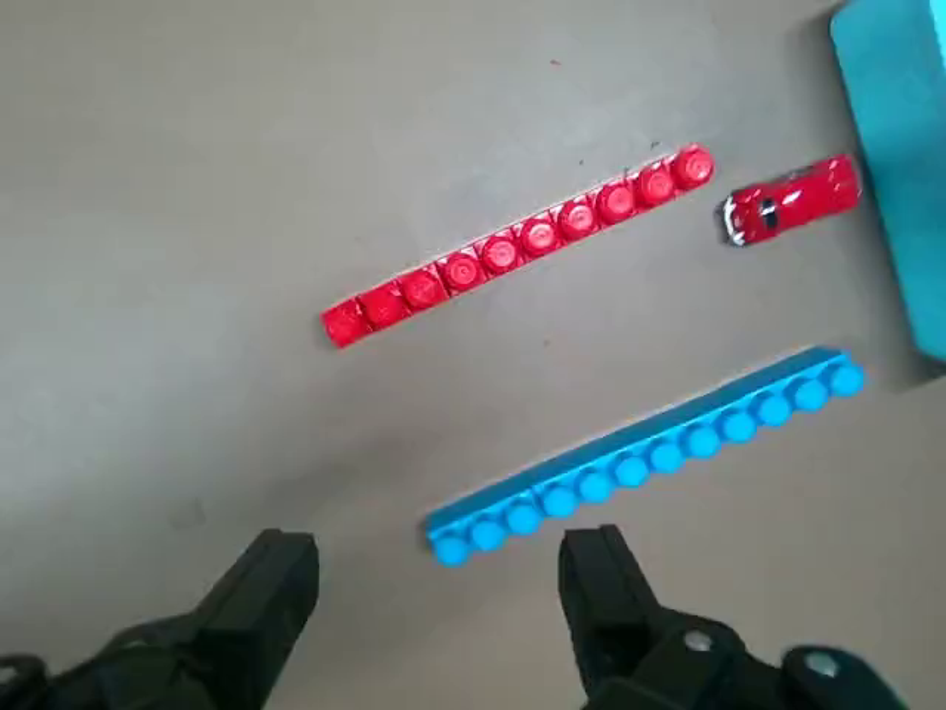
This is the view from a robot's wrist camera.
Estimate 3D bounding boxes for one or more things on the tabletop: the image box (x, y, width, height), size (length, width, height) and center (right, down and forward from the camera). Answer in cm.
- red toy car: [723, 155, 139, 91]; [10.0, 4.3, 3.4]; [25.2, -12.3, 45.7] cm
- blue toy brick strip: [424, 348, 441, 219]; [37.1, 4.1, 5.4]; [13.6, 7.9, 47.8] cm

